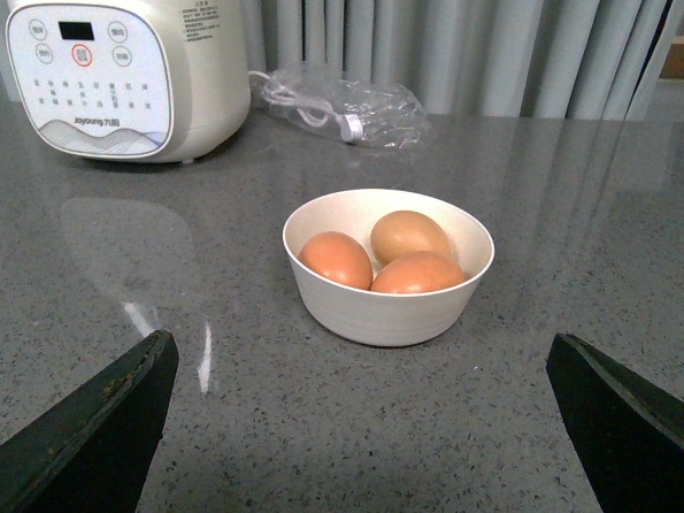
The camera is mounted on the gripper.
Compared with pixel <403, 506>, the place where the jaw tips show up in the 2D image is higher.
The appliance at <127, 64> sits 15.5 in from the camera.
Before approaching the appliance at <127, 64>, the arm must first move 6.8 in left and 0.2 in up.
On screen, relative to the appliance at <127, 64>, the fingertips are lower.
